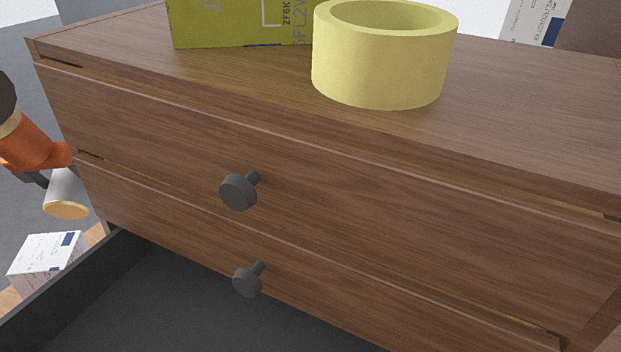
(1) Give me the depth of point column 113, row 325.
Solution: Roughly 43.8 cm
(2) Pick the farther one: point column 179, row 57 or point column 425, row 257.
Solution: Point column 179, row 57
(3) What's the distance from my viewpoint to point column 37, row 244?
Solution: Roughly 53.9 cm
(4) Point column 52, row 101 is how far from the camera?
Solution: Roughly 34.8 cm
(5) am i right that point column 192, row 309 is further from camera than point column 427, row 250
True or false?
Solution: True
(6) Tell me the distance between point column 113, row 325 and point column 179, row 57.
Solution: Roughly 32.2 cm
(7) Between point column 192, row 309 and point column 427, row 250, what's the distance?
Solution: Roughly 32.5 cm
